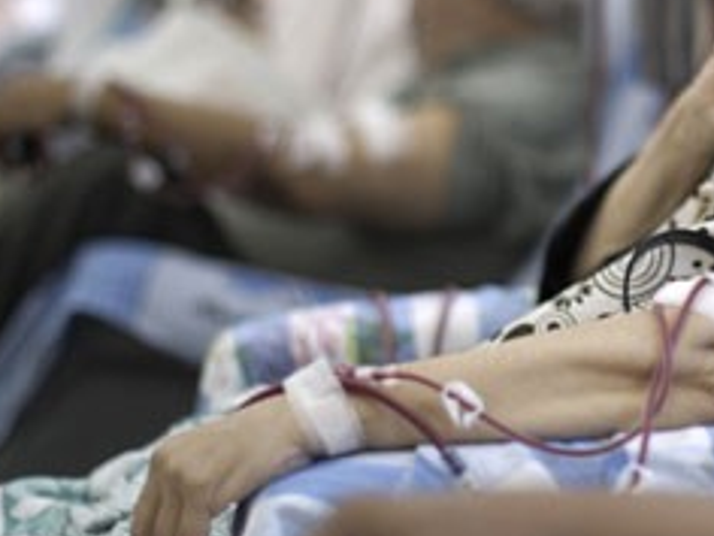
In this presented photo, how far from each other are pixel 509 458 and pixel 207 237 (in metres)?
1.87

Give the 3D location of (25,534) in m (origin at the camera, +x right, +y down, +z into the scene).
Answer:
(-0.28, 0.23, 1.87)

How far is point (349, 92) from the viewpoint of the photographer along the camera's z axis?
435 centimetres

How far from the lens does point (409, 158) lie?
334cm

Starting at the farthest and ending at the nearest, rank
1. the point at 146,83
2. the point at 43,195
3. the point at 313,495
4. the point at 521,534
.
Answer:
the point at 146,83 > the point at 43,195 > the point at 313,495 > the point at 521,534

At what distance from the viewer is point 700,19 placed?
2744 mm

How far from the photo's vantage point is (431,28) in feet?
11.8

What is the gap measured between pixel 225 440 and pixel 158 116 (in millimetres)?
2006

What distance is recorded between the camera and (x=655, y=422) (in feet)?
5.09

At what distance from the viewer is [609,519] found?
981mm

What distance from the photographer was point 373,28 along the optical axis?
4.33 m

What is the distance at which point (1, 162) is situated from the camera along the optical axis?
12.5 feet

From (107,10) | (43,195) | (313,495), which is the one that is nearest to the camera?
(313,495)

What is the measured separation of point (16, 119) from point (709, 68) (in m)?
1.87

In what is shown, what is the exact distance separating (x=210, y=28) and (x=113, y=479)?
7.02ft

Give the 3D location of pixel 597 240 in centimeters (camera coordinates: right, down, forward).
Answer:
(24, -3, 214)

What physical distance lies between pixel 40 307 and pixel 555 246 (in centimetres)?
115

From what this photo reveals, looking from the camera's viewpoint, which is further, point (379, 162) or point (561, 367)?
point (379, 162)

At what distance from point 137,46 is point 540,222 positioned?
3.43 feet

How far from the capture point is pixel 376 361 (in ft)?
7.07

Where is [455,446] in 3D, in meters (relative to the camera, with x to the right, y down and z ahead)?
(0.07, 0.13, 1.54)

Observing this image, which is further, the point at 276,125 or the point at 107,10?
the point at 107,10

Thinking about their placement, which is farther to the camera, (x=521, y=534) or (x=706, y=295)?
(x=706, y=295)
